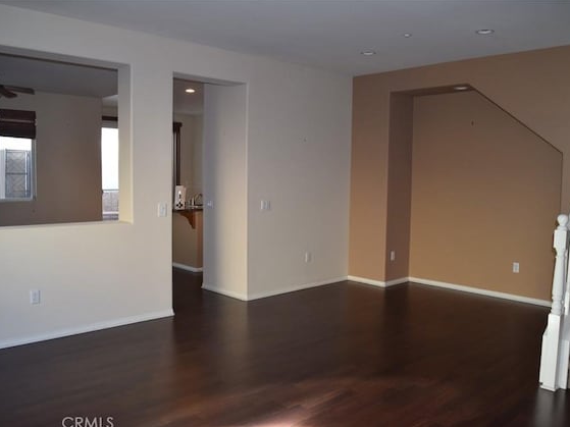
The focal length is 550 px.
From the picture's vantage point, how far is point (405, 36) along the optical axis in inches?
185

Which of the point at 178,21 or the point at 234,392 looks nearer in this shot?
the point at 234,392

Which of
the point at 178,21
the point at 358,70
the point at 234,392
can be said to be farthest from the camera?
the point at 358,70

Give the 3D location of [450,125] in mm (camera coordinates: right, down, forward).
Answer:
(1963, -1042, 6533)

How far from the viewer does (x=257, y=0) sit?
3792 mm

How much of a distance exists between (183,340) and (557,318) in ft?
9.11

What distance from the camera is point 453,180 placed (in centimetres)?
657

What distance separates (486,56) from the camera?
5.49 m

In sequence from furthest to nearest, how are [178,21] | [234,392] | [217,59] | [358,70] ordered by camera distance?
[358,70] → [217,59] → [178,21] → [234,392]

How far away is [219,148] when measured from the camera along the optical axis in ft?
19.9

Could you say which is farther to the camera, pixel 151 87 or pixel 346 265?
pixel 346 265

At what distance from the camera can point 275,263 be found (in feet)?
20.2

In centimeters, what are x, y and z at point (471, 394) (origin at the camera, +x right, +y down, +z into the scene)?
(118, 115, 347)

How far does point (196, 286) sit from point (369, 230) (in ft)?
7.18

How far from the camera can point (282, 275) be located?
6.24 m

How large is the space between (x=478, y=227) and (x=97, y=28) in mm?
4539

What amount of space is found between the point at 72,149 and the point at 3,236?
445 cm

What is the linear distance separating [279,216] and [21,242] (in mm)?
2720

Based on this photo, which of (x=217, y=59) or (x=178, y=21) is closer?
(x=178, y=21)

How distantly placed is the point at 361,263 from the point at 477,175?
1731 mm

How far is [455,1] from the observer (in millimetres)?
3725

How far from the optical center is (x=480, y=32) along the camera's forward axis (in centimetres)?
453

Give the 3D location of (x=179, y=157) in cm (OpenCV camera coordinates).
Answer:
(-192, -103, 1012)
